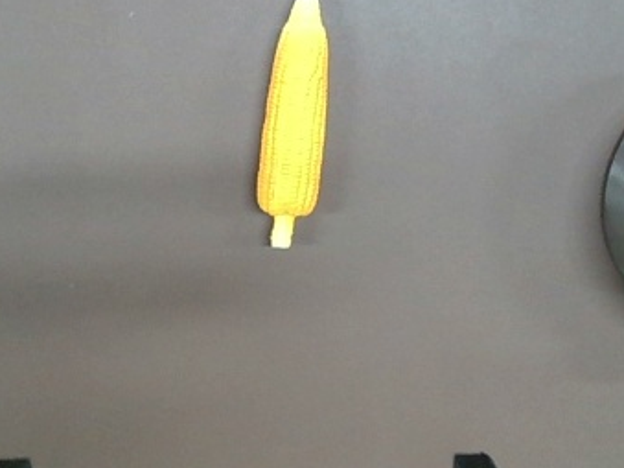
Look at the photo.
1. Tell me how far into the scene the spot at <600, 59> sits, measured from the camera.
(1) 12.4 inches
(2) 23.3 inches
2
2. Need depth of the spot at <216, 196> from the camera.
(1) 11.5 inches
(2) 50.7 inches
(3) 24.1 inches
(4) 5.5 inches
3
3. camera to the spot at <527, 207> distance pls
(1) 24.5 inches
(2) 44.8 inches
1
